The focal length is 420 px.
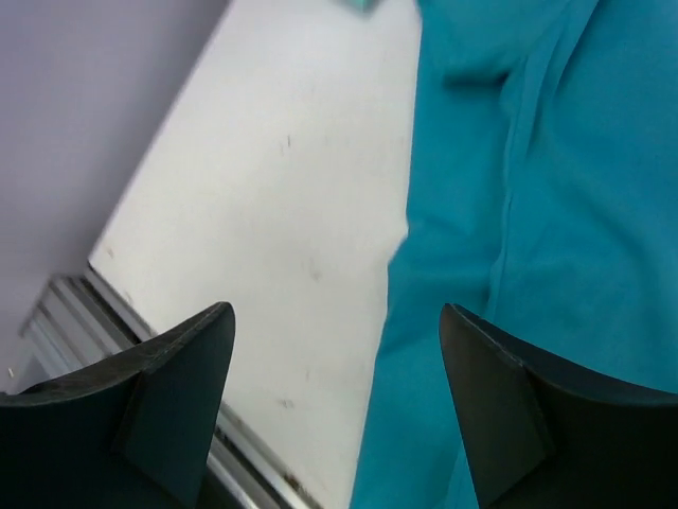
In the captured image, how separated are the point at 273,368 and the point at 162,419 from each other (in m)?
0.256

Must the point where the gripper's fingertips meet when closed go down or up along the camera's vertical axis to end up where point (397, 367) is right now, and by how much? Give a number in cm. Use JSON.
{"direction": "down", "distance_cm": 6.1}

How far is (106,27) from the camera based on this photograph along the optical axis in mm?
446

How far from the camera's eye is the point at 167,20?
0.488 m

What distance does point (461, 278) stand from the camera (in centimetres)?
28.0

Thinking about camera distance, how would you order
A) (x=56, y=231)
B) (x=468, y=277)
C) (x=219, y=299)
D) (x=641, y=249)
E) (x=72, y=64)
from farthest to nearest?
(x=56, y=231) > (x=72, y=64) > (x=219, y=299) > (x=468, y=277) > (x=641, y=249)

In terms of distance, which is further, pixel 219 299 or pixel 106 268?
pixel 106 268

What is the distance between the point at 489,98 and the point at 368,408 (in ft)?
0.790

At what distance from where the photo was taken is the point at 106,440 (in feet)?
0.227

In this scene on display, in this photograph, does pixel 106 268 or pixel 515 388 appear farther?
pixel 106 268

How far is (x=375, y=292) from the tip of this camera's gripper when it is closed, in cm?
16.8

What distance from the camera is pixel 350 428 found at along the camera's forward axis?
299 mm

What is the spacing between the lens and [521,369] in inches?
3.25

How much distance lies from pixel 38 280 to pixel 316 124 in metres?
0.416

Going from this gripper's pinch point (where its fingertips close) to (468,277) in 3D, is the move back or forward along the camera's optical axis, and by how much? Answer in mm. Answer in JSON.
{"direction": "forward", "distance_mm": 129}

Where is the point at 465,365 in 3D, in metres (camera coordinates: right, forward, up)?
(0.036, 0.115, -0.031)

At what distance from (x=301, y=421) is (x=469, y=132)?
25.1cm

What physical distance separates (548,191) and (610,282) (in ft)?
0.220

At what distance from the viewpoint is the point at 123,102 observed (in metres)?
0.496

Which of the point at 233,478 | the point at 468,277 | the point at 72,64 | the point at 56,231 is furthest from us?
the point at 56,231

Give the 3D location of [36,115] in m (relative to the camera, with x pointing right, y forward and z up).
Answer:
(-0.319, 0.438, 0.147)

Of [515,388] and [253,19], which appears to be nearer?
[515,388]

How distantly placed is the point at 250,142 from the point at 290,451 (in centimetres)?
28.0

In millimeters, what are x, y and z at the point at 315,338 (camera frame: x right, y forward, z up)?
(-17, 329, -67)

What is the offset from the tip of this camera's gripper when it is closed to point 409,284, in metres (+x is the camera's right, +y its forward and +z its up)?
(0.054, 0.147, -0.004)

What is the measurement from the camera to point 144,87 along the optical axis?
50.5 cm

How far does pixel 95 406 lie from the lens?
0.219 feet
